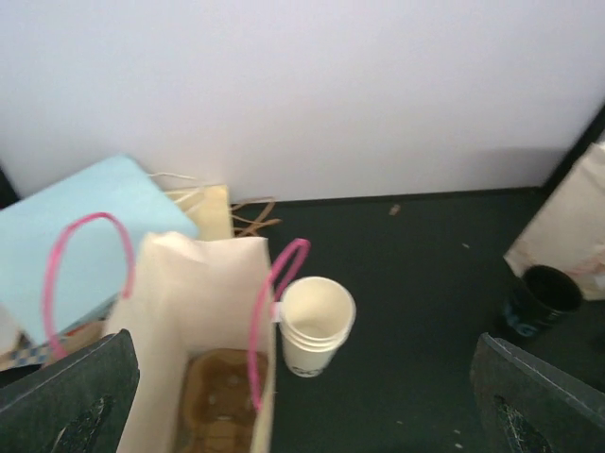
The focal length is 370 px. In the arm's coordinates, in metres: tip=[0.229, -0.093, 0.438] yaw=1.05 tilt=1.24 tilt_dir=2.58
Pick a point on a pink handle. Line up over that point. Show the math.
Pink handle: pixel (53, 263)
Where the gripper would land: below the picture
Error right in the picture ≈ -0.133 m
Error up in the picture ≈ 0.084 m
Picture right, in the arm's axes = (cos(yaw), sin(yaw)) = (cos(1.05), sin(1.05)) = (0.498, 0.867)
Picture up, in the arm's axes = (-sin(yaw), cos(yaw)) = (-0.867, 0.498)
Move = error right × picture right + error up × picture up = -0.133 × (0.498, 0.867) + 0.084 × (-0.867, 0.498) = (-0.139, -0.073) m
Target = tip + move = (0.229, -0.093) + (-0.139, -0.073) = (0.090, -0.166) m
Distance to move = √((-0.139)² + (-0.073)²) = 0.157 m
Lined up before the move (within 0.02 m)? 0.157 ≥ 0.02, so no
